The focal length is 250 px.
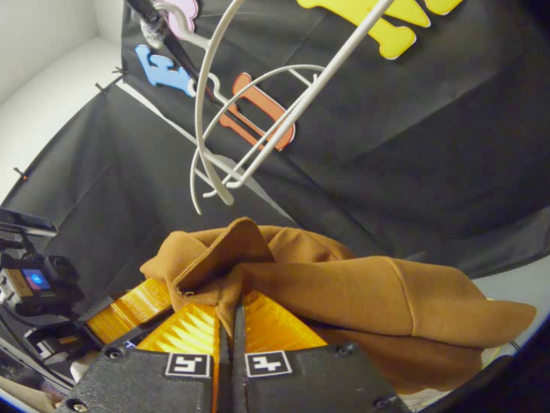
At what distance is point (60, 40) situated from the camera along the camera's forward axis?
981 millimetres

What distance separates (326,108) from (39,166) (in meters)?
1.423

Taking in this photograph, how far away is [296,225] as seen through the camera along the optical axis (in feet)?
3.778

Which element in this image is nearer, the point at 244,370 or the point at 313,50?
the point at 244,370

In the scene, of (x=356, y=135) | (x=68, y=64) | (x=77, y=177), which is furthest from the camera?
(x=68, y=64)

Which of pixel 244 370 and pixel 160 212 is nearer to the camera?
pixel 244 370

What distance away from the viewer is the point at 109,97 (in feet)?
3.130

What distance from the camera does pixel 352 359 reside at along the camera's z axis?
2.73 inches

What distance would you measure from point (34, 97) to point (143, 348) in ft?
7.855

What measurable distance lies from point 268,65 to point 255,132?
314 millimetres

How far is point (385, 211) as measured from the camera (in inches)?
33.21

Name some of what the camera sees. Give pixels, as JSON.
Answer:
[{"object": "brown clothes", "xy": [349, 288]}]

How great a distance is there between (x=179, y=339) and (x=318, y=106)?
0.689m

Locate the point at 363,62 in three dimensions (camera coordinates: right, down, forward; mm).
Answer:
(227, -369, 458)

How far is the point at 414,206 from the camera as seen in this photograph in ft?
2.435

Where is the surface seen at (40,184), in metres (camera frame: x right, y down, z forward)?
(-1.259, -0.110, 0.880)

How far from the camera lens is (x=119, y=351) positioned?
2.41 inches

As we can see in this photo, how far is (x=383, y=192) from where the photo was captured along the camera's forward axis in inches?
30.54
